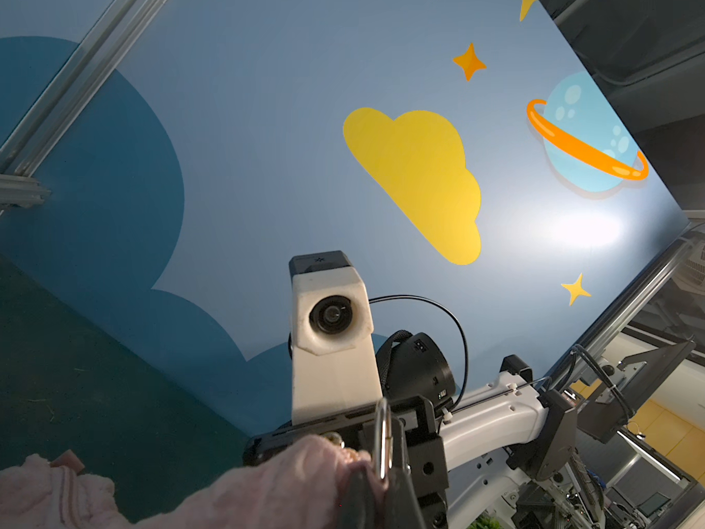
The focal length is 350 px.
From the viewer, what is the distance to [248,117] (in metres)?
0.62

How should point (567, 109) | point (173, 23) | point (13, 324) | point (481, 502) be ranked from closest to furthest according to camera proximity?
point (481, 502) → point (13, 324) → point (173, 23) → point (567, 109)

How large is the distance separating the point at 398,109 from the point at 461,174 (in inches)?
6.28

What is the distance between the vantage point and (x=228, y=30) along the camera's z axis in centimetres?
60.2

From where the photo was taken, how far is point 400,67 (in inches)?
24.31

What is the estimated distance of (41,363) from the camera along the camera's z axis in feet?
1.57

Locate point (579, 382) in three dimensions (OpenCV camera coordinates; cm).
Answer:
(47.5, 23.1, 67.1)

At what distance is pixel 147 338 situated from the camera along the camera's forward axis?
0.67 metres

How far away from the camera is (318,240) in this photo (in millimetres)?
658

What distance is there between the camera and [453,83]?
62.4cm

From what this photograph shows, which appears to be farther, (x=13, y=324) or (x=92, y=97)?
(x=92, y=97)

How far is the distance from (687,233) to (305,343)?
883mm

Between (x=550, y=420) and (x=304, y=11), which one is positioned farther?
(x=304, y=11)

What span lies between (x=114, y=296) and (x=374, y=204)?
0.48 meters

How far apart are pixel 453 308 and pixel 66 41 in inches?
28.54

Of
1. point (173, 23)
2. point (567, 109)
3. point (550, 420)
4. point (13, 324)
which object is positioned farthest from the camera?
point (567, 109)

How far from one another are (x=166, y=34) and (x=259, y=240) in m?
0.33

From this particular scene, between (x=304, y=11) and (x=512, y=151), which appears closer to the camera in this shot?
(x=304, y=11)

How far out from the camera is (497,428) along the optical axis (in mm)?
342

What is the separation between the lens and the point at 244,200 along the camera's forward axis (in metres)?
0.64

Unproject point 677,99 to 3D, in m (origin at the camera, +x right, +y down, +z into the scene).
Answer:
(1.689, -0.799, 1.683)

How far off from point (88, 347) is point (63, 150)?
0.983ft

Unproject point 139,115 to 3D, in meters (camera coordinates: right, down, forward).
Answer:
(-0.341, -0.225, 0.612)
